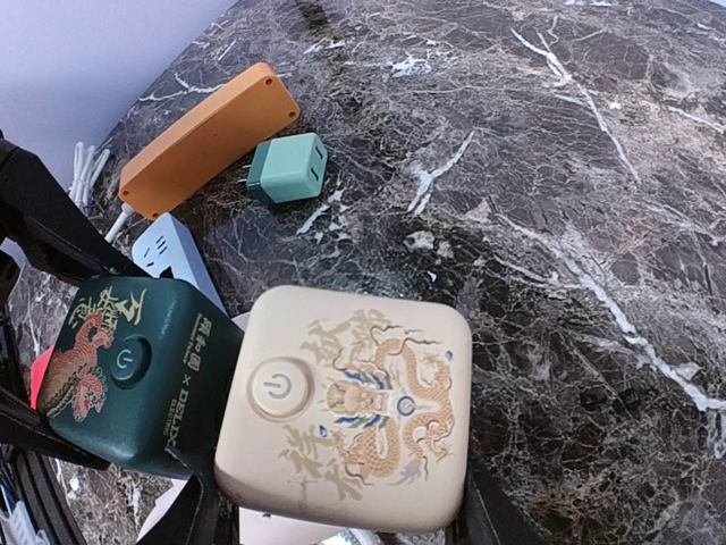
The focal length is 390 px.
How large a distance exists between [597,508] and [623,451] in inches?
1.08

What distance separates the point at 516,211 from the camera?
195 mm

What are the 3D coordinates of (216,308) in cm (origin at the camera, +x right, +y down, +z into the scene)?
(-4.1, 1.0, 11.1)

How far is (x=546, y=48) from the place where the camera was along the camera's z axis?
234 mm

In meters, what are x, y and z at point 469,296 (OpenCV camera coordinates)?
(0.058, 0.012, 0.187)

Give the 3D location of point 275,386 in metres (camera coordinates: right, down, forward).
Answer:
(-0.017, 0.025, 0.083)

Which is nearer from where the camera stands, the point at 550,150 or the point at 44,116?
the point at 550,150

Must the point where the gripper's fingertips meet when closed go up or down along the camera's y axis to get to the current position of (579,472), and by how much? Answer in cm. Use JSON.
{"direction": "down", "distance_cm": 3.5}

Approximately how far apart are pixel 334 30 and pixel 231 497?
396 mm

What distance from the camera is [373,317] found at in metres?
0.092

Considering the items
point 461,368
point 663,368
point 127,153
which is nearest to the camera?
point 461,368

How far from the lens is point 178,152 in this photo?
0.269 meters

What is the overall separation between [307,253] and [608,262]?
0.169 m

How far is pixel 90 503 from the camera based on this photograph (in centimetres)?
21.9

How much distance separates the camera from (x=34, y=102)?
0.382 metres

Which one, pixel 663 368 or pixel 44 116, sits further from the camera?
pixel 44 116

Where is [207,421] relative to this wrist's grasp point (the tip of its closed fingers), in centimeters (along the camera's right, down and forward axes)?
(-4.2, -0.9, 0.7)

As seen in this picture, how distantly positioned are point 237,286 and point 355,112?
5.94 inches

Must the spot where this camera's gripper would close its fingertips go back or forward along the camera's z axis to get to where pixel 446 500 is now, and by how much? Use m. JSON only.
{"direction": "back", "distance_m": 0.023}

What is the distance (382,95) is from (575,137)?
0.466 feet

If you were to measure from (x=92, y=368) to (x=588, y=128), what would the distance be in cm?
27.0

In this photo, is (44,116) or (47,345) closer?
(47,345)

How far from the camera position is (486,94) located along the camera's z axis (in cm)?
23.6

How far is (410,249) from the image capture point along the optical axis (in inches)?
8.27

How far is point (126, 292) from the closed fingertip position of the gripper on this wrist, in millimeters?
84

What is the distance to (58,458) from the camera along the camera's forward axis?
0.087m

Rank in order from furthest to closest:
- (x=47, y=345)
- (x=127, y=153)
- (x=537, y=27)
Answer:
(x=127, y=153) → (x=47, y=345) → (x=537, y=27)
